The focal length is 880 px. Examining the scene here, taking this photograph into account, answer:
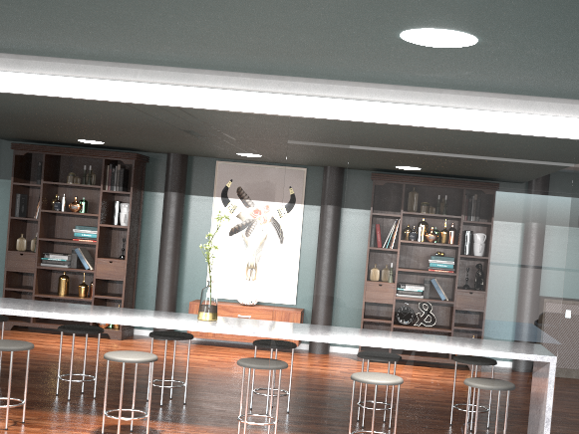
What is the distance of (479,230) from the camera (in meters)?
3.83

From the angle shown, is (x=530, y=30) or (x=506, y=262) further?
(x=506, y=262)

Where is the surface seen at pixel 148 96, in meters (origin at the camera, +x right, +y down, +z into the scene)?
(-0.61, -0.53, 4.00)

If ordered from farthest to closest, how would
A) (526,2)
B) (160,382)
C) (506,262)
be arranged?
(160,382) > (506,262) > (526,2)

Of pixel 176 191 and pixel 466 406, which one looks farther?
pixel 176 191

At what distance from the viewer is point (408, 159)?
387 centimetres

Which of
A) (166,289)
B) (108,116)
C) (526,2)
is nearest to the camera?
(526,2)

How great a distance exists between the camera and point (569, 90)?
11.4ft

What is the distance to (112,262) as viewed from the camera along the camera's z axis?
998 centimetres

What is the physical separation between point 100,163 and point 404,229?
668 cm

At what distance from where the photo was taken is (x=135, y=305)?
9934 mm

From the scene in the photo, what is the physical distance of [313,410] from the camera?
3921mm

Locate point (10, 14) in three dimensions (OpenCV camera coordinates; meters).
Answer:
(-0.94, -0.68, 3.11)

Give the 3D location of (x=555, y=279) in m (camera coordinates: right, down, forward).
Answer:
(1.17, 0.27, 3.79)

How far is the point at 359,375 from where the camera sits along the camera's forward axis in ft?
12.8

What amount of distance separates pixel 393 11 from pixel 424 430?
2059mm

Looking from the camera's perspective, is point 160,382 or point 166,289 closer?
point 160,382

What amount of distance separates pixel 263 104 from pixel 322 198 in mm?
489

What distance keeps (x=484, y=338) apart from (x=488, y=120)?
96 cm

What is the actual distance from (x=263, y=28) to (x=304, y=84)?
3.10ft

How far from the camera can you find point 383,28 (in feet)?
8.95

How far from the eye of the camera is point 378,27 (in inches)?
107

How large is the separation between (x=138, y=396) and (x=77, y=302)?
3.52m
